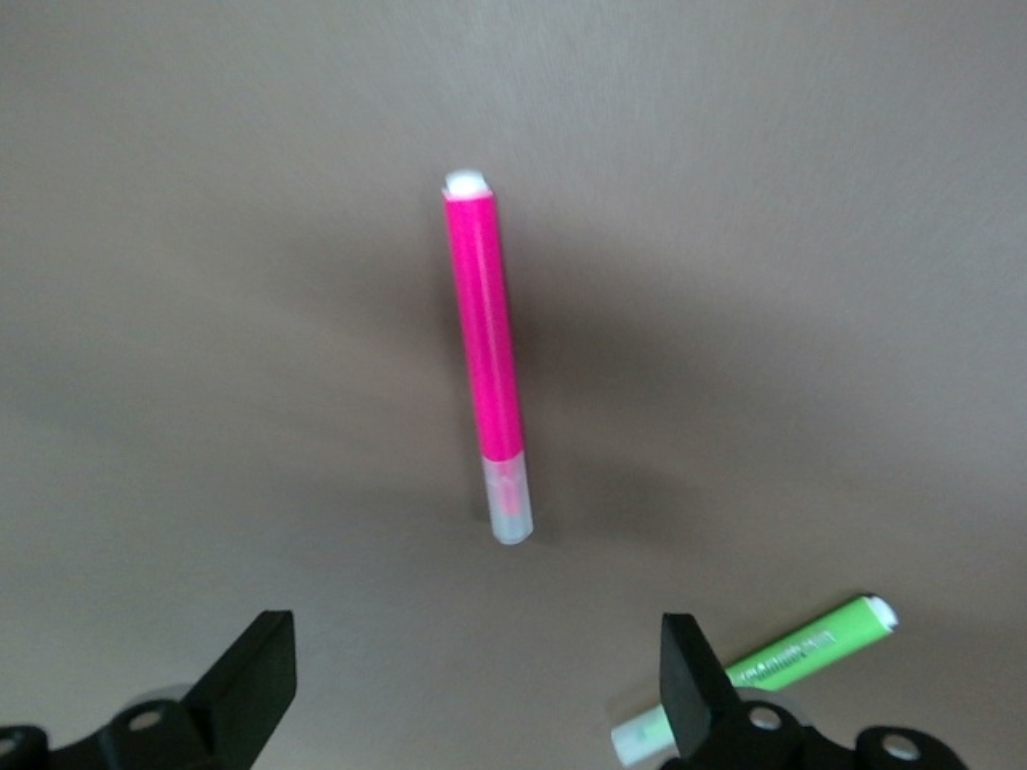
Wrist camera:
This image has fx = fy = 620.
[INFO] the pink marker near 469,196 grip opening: 1.5 centimeters.
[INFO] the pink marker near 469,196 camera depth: 19.0 centimeters.
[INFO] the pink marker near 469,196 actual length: 13.6 centimeters.
